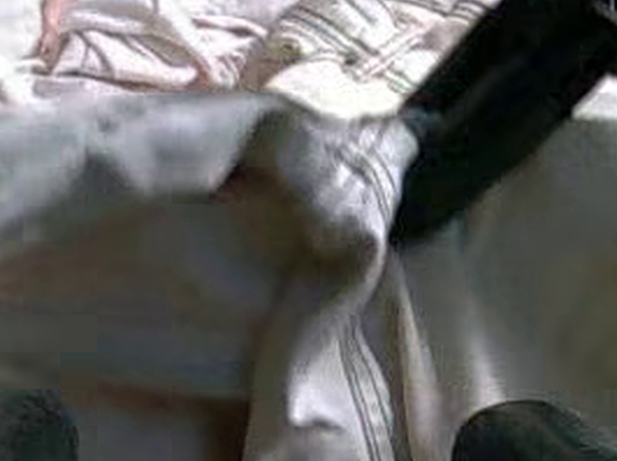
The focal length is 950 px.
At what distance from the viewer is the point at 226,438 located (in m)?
0.293

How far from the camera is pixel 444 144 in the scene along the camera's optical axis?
268mm

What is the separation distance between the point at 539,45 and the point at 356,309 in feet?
0.268

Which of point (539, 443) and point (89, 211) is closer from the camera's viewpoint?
point (539, 443)

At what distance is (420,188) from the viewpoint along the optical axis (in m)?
0.270

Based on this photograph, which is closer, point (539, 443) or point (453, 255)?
point (539, 443)

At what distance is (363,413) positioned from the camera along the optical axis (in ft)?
0.878

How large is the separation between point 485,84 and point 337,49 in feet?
0.705

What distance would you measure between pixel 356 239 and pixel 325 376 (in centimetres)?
4.1

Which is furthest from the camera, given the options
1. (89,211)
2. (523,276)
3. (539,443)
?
(523,276)

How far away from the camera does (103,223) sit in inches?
9.74

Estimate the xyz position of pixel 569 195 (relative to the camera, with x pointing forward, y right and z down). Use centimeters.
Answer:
(30.5, 7.9, -0.9)

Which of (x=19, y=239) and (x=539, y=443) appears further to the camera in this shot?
(x=19, y=239)

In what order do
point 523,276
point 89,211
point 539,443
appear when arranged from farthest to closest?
point 523,276, point 89,211, point 539,443

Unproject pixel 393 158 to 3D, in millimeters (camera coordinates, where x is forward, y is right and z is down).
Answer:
(257, 21, -18)

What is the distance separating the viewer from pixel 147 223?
0.818ft

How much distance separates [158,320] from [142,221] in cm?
3.5

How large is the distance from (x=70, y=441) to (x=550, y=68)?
19.1 cm

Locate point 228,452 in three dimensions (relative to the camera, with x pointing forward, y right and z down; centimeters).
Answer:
(29.3, -2.6, 7.2)

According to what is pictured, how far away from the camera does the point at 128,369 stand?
279 mm

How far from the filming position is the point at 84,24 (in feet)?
1.467

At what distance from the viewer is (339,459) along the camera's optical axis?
10.63 inches
